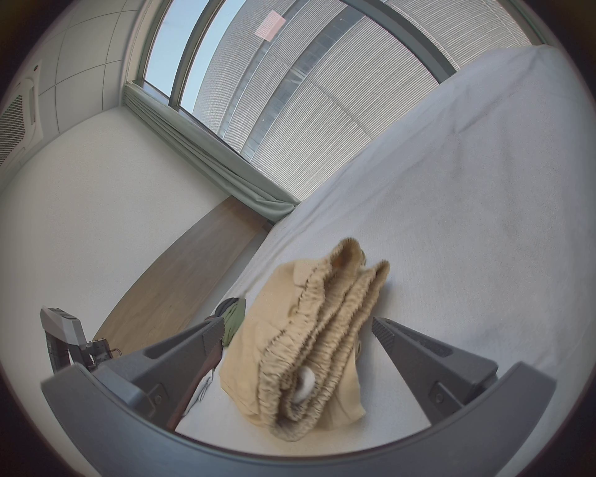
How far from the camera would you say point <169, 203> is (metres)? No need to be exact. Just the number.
1.00

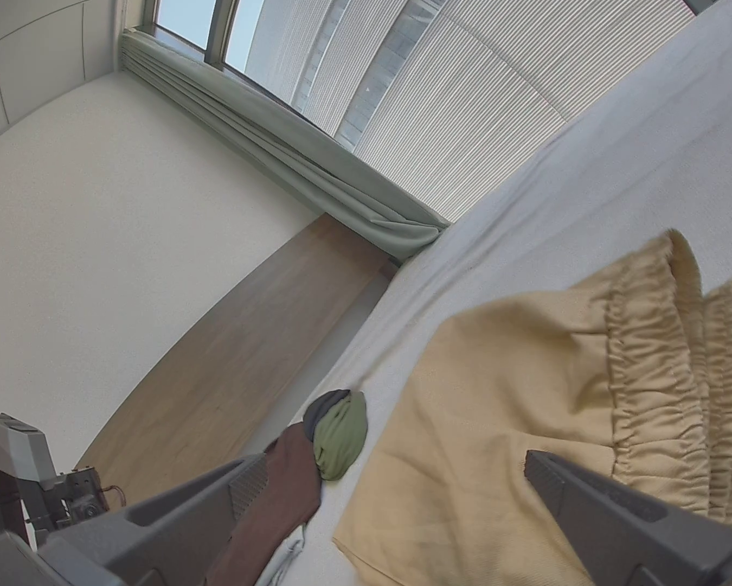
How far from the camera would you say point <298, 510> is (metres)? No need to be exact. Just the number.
0.32

